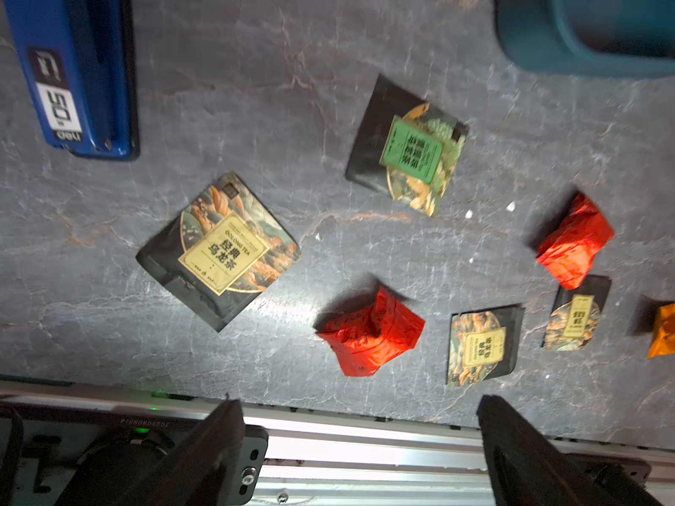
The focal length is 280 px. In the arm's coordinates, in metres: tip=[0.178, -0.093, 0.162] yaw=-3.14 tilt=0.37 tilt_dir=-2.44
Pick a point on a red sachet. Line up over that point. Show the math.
Red sachet: at (371, 334)
Where the gripper would land: (309, 271)
Error right in the image: about 0.041 m
Error up in the image: about -0.040 m
Image right, in the arm's axes = (cos(yaw), sin(yaw)) = (cos(-3.14), sin(-3.14)) = (-1.000, -0.002)
Image up, in the arm's axes = (-sin(yaw), cos(yaw)) = (0.002, -1.000)
Move = error right * image right + error up * image up = 0.041 * (-1.000, -0.002) + (-0.040) * (0.002, -1.000) = (-0.041, 0.040) m
Goal = tip + move = (0.178, -0.093) + (-0.041, 0.040) = (0.137, -0.053) m
Distance to move = sqrt((-0.041)^2 + 0.040^2) = 0.057 m
Lined up before moving (within 0.02 m)? 0.057 >= 0.02, so no
